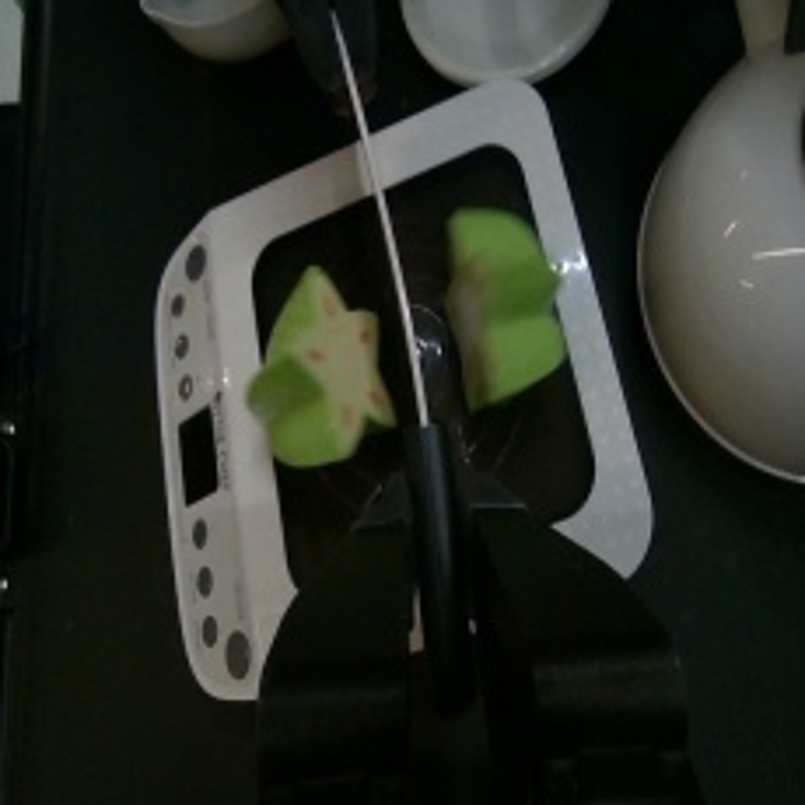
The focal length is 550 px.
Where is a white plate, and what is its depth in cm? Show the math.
Location: (470, 43)
Edges: (418, 42), (582, 42)
Size in pixels = 582 - 418 = 164 px
True size ~ 7.6 cm
Distance = focal length * true size / size in pixels = 550 * 7.6 / 164 = 25.5 cm
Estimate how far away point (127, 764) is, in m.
0.24
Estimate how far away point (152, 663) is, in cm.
24.3
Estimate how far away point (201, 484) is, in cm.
22.5
